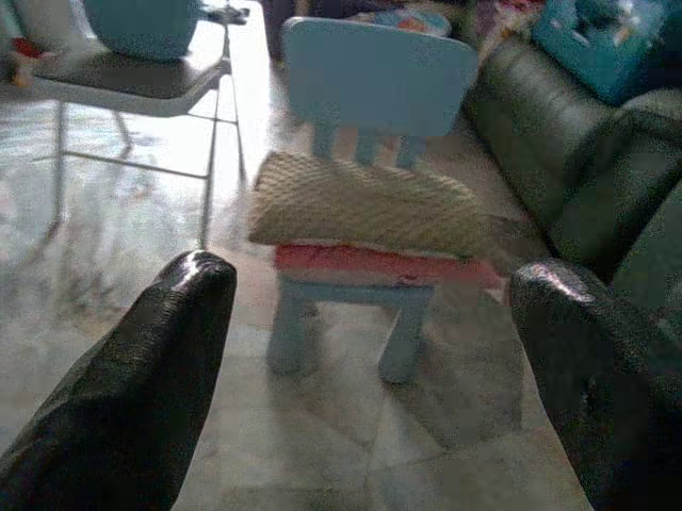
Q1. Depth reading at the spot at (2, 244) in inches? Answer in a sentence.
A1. Measured from the camera, the spot at (2, 244) is 42.5 inches away.

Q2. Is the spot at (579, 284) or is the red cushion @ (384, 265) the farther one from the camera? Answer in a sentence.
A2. Given the spot at (579, 284) and the red cushion @ (384, 265), the farther one from the lens is the red cushion @ (384, 265).

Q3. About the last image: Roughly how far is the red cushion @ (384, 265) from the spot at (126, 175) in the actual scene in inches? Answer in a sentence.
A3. The red cushion @ (384, 265) and the spot at (126, 175) sit about 39.0 inches from each other.

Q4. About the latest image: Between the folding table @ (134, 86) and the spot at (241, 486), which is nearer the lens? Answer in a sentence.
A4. When the spot at (241, 486) and the folding table @ (134, 86) are compared by distance to the camera, the closer is the spot at (241, 486).

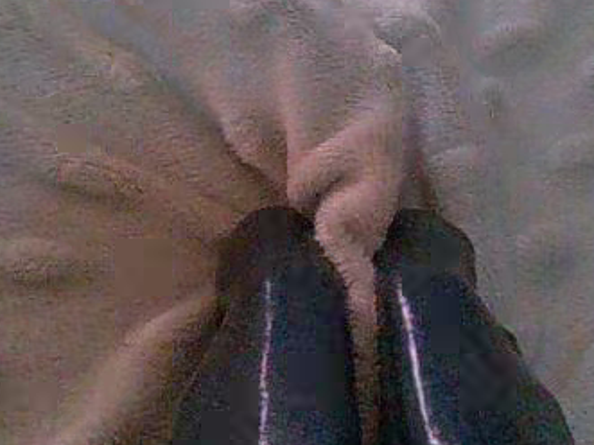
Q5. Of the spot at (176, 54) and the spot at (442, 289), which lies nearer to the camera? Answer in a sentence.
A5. In the comparison between the spot at (176, 54) and the spot at (442, 289), the closer to the camera is the spot at (442, 289).

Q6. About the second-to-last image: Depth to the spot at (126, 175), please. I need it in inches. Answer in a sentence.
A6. The image puts the spot at (126, 175) at a depth of 52.7 inches.

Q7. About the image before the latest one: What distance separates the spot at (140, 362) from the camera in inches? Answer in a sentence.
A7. From the lens, the spot at (140, 362) is about 2.4 inches away.

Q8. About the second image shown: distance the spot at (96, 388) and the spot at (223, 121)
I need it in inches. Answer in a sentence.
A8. The distance separating the spot at (96, 388) and the spot at (223, 121) is roughly 1.5 inches.

